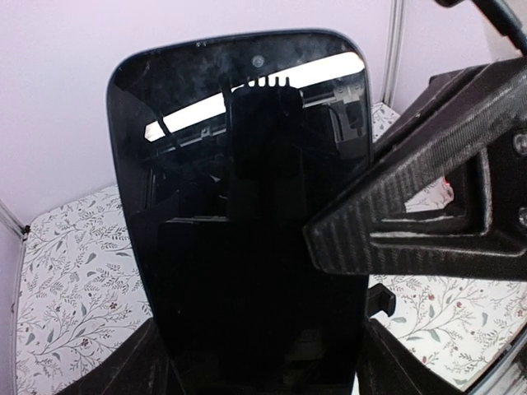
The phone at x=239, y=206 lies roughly 5.3 centimeters from the fingertips.
